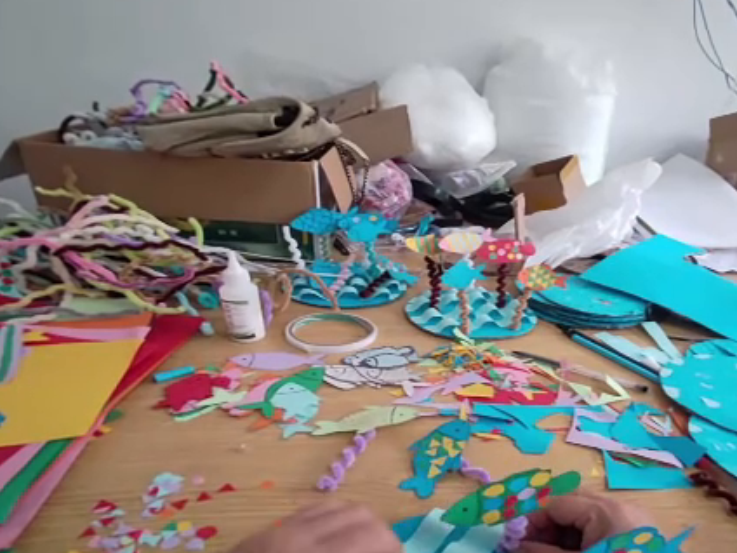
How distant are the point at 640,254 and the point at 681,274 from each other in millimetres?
77

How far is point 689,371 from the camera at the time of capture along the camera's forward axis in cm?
46.9

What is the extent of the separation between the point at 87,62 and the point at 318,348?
100.4 cm

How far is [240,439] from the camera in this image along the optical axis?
1.325 ft

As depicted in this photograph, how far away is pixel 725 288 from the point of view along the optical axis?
642 millimetres

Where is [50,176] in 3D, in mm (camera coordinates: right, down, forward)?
(-335, -138, 682)

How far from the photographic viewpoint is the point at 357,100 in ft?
3.612

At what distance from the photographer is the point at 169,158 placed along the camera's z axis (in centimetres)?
66.4

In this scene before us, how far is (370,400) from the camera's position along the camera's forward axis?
44.4 centimetres

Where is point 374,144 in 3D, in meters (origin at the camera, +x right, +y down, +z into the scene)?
(0.019, -0.278, 0.926)

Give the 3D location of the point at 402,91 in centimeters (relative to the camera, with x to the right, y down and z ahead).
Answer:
(7.6, -44.9, 106.7)

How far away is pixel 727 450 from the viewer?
357 mm

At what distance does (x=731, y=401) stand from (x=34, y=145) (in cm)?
78.9

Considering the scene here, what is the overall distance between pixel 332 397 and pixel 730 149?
1092 millimetres

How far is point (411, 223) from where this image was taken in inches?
35.30

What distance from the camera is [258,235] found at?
75.5 cm

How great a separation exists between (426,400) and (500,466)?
0.102 meters

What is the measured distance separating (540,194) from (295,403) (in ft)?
2.157
